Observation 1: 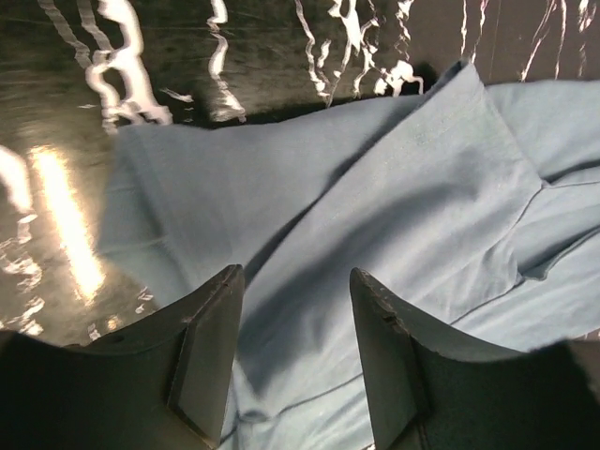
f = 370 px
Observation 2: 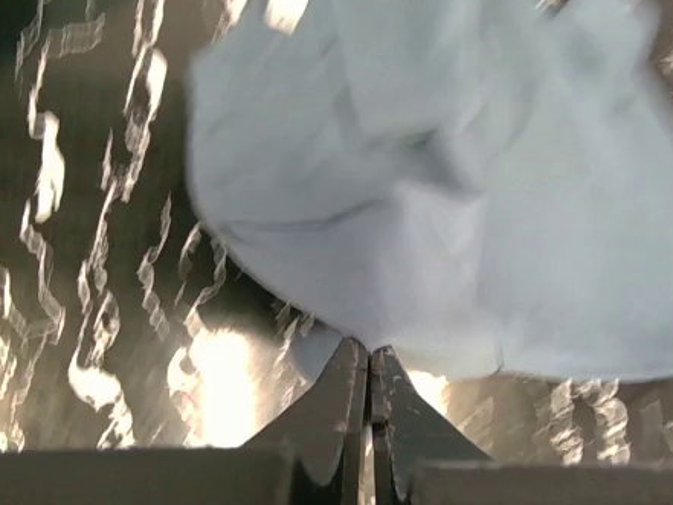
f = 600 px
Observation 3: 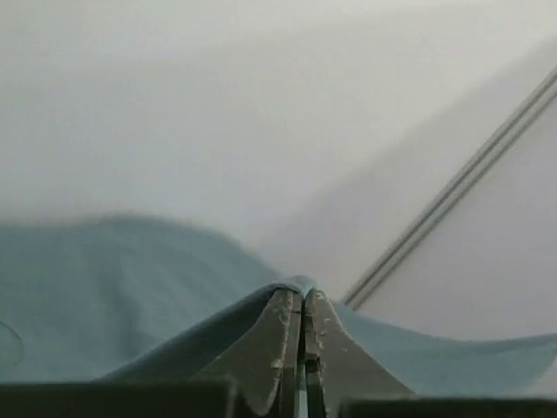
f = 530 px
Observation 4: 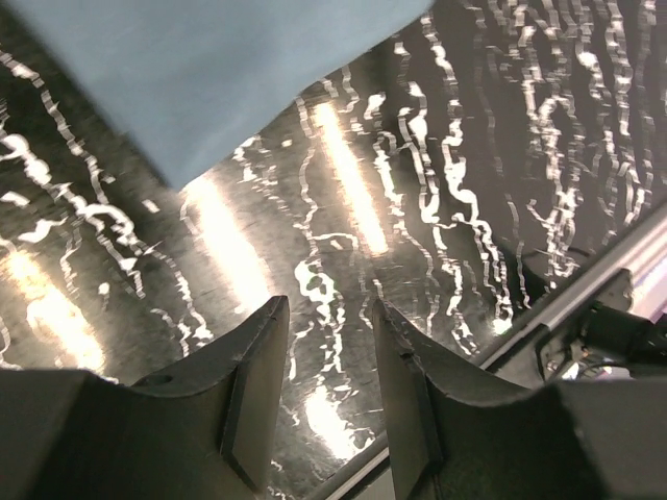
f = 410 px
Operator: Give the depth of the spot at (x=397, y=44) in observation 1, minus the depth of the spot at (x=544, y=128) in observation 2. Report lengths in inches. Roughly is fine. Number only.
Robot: -12
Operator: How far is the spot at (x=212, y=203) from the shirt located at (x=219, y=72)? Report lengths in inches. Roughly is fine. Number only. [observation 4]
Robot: 3
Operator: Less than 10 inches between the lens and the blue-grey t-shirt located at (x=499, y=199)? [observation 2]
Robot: no
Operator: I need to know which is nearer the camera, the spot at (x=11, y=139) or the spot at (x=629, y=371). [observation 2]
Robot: spot at (x=11, y=139)
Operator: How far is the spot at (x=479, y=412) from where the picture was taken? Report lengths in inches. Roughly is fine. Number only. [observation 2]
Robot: 18
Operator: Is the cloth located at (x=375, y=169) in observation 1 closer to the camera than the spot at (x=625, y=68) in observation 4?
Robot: yes
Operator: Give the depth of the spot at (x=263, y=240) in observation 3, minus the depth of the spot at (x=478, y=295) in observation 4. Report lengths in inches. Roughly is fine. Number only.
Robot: 17
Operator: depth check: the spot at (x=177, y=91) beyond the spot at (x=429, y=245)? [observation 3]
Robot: no
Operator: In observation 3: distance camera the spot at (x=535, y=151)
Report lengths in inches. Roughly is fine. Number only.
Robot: 36
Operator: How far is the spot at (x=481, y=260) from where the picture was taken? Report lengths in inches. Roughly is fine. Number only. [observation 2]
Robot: 18
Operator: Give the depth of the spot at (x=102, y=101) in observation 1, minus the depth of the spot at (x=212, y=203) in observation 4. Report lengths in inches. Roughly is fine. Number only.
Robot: -5
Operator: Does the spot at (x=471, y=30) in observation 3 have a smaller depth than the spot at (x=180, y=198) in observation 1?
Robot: no
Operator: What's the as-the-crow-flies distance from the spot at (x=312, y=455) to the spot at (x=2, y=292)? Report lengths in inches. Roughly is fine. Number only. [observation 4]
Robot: 10
